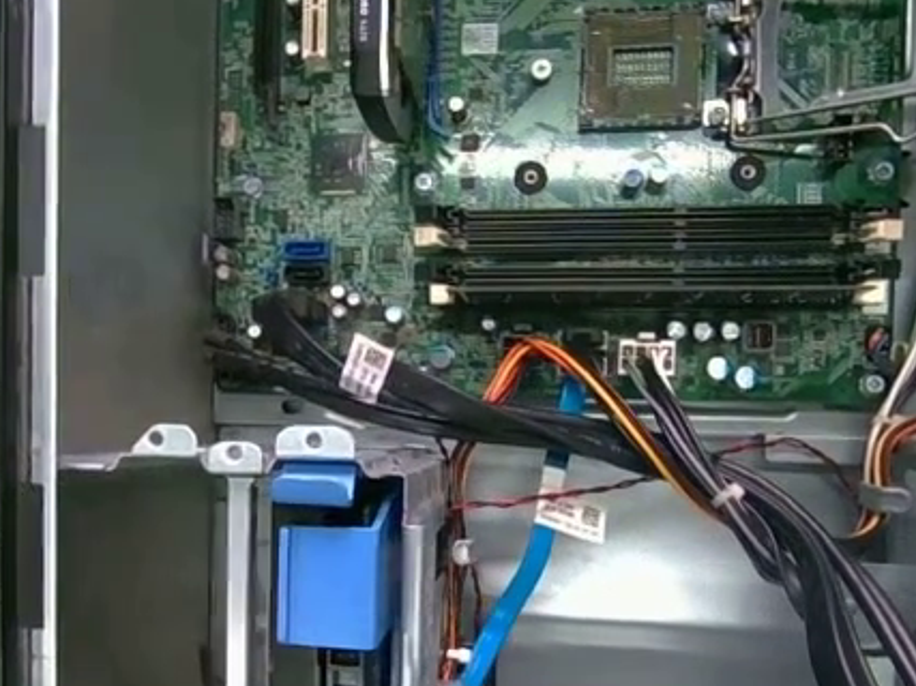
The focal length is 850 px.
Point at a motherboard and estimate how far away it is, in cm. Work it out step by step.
Pixel: (610, 142)
Edges: (217, 142), (905, 170)
Apparent span = √((905 − 217)² + (170 − 142)²) = 689 px
True span ≈ 24.7 cm
Depth = focal length × true span / apparent span = 850 × 24.7 / 689 = 30.5 cm
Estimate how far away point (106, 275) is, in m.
0.219
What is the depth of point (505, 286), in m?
0.304
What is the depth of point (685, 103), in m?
0.299
